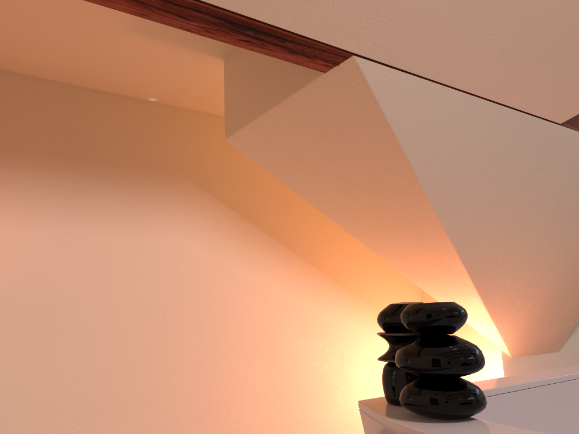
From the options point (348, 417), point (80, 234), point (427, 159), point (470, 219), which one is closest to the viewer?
point (427, 159)

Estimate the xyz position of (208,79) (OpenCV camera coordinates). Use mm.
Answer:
(-374, -725, 2311)

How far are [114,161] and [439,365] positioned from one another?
1923mm

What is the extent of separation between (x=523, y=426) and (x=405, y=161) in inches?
35.1

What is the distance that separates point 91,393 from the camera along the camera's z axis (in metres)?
2.12

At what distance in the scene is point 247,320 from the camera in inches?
102

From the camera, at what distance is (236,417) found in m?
2.48

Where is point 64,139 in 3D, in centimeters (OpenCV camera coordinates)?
(-100, -44, 223)

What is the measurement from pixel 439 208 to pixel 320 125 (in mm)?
568

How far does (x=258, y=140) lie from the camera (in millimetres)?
1963

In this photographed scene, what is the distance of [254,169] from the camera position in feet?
9.07

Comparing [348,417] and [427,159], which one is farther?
[348,417]

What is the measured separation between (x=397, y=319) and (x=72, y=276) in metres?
1.61

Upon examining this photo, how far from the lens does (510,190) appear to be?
2060 millimetres

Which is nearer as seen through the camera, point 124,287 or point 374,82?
point 374,82

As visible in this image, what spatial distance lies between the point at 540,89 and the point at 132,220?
178 cm

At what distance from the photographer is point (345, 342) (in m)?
2.92

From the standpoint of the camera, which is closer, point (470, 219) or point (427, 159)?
point (427, 159)

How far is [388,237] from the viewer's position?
7.25 feet

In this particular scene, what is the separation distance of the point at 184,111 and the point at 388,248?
126cm

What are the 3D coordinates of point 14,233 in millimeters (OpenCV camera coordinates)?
(-1123, -14, 2050)

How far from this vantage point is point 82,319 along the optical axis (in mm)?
2143

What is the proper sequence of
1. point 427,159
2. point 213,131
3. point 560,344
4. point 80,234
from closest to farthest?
point 427,159 → point 80,234 → point 213,131 → point 560,344
